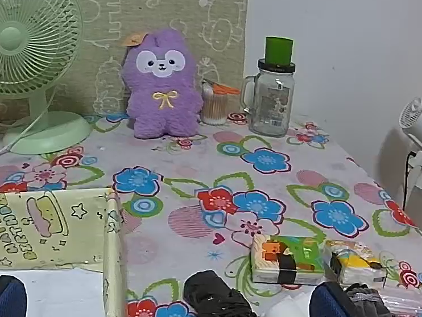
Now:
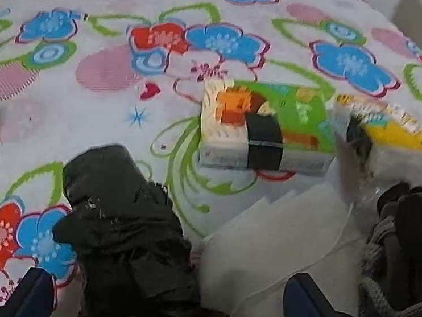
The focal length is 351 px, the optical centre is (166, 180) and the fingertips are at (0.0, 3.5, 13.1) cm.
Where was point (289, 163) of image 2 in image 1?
[299, 279]
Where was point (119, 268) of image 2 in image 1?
out of view
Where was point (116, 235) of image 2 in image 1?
[226, 310]
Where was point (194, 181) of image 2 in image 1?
[250, 290]
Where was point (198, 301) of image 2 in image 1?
out of view
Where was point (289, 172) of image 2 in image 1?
[299, 284]
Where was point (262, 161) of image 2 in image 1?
[285, 279]
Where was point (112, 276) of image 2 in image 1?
out of view
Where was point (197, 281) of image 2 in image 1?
out of view
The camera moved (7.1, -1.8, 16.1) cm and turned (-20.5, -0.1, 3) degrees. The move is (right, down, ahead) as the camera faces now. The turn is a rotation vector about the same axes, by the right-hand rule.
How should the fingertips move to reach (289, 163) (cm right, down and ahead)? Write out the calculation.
Match in image 1: (299, 279)
Lens distortion: too large to triangulate
Depth ≈ 17.6 cm
Right of the camera ≈ 6.5 cm
Down from the camera ≈ -0.9 cm
From the fingertips = (right, down, depth) - fingertips = (6.5, -0.9, 17.6) - (0.0, 3.5, 13.1) = (6.5, -4.4, 4.5) cm
Between the fingers? no
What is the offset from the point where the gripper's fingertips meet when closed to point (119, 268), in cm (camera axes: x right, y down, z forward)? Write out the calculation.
Match in image 1: out of view, so can't triangulate
Depth ≈ 12.1 cm
Right of the camera = (x - centre x) × depth / focal length = (119 - 166) × 12.1 / 351 = -1.6 cm
Down from the camera = (y - centre y) × depth / focal length = (268 - 180) × 12.1 / 351 = 3.0 cm
From the fingertips = (right, down, depth) - fingertips = (-1.6, 3.0, 12.1) - (0.0, 3.5, 13.1) = (-1.6, -0.5, -1.0) cm
Between the fingers? yes
